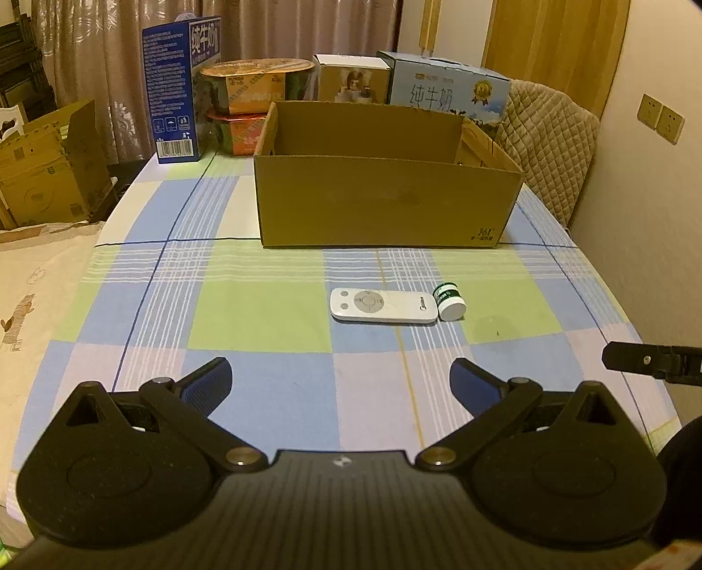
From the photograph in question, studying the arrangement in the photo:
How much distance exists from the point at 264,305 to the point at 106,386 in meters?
0.192

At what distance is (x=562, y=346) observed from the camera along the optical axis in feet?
1.120

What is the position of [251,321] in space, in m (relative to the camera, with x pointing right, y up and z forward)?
(-0.102, -0.038, 0.332)

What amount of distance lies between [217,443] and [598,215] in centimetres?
117.1

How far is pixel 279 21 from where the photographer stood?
1.101m

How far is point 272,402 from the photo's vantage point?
0.272m

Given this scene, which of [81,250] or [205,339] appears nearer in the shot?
[205,339]

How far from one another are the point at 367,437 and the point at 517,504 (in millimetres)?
235

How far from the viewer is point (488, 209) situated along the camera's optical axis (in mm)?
401

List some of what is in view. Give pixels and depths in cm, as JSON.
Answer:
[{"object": "jar", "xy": [449, 303], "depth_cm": 34.0}, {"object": "remote", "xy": [383, 305], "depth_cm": 34.6}, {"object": "box", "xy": [385, 207], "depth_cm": 38.4}]

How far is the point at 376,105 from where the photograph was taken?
0.478 meters

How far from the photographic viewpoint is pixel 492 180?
0.367m

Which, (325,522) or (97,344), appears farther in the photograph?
(97,344)

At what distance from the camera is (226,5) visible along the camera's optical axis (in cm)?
95.3

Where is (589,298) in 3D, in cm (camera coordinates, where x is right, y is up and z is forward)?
(35.8, -2.1, 40.5)

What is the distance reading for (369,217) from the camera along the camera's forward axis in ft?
1.293

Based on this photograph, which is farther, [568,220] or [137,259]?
[568,220]

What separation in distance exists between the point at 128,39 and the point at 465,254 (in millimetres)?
1690
